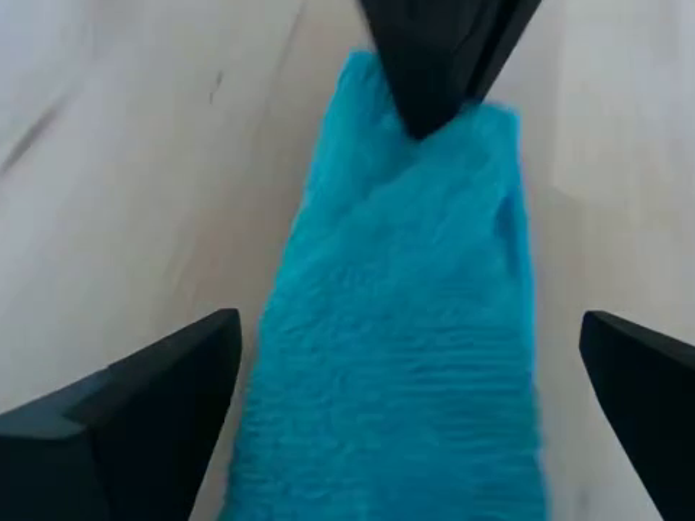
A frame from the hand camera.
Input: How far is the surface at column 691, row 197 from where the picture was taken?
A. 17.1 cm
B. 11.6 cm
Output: A
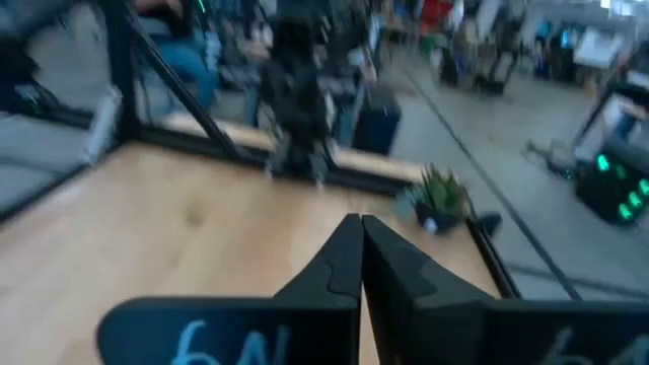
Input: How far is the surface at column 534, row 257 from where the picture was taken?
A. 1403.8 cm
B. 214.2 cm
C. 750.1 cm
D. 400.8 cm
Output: B
